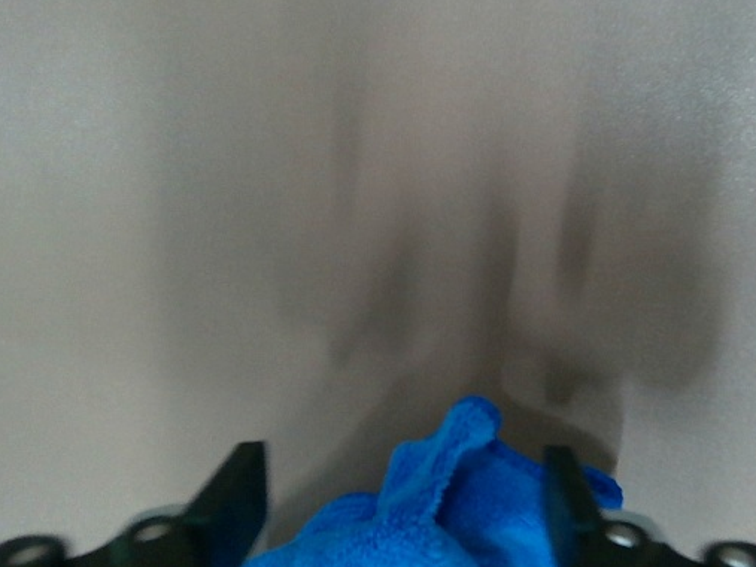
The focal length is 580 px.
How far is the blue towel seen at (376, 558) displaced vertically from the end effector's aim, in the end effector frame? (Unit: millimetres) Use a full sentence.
For the arm to point straight at the blue towel, its up/down shift in the gripper's own frame is 8 millimeters down.

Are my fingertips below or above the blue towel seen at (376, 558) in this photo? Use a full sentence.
In the photo, the fingertips are above the blue towel seen at (376, 558).

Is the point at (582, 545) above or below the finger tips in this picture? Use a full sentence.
The point at (582, 545) appears below the finger tips in the picture.

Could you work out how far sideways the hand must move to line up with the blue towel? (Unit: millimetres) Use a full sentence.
The off-center distance of the blue towel from the gripper centerline is 6 millimeters to the left.

